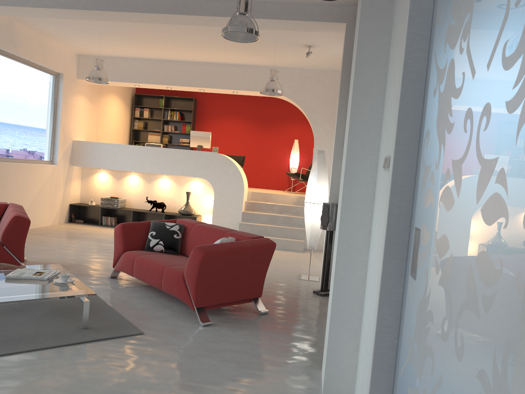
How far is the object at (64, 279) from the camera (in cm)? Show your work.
Edge pixels: (53, 280), (74, 279)
Real size ≈ 18.4 cm
Apparent size = sqrt((74 - 53)^2 + (280 - 279)^2) = 21 px
Focal length ≈ 450 px
Depth = focal length * real size / apparent size = 450 * 18.4 / 21 = 394.3 cm
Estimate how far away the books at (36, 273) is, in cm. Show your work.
Edge pixels: (5, 277), (60, 271)
Real size ≈ 49.5 cm
Apparent size = sqrt((60 - 5)^2 + (277 - 271)^2) = 55 px
Depth = focal length * real size / apparent size = 450 * 49.5 / 55 = 405.0 cm
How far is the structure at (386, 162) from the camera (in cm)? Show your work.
Edge pixels: (388, 155), (385, 170)
Real size ≈ 8.2 cm
Apparent size = sqrt((388 - 385)^2 + (170 - 155)^2) = 15 px
Depth = focal length * real size / apparent size = 450 * 8.2 / 15 = 246.0 cm
